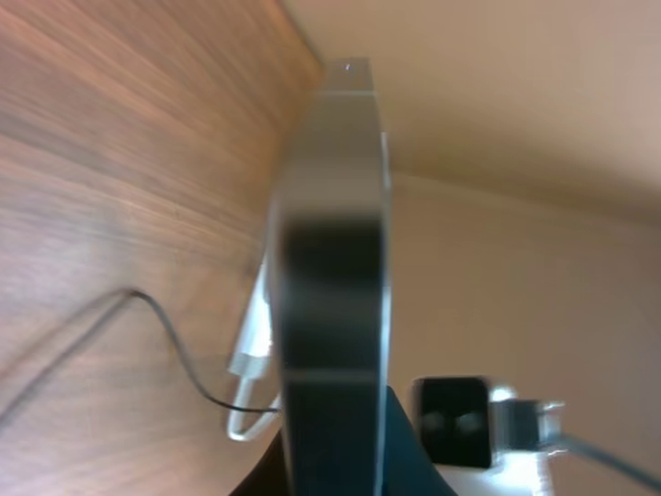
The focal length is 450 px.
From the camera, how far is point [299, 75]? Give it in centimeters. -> 54.0
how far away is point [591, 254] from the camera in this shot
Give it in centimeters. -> 82.2
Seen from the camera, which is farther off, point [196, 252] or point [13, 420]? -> point [196, 252]
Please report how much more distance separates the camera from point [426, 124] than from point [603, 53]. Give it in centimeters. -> 29.3
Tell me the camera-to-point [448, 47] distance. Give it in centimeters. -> 46.2
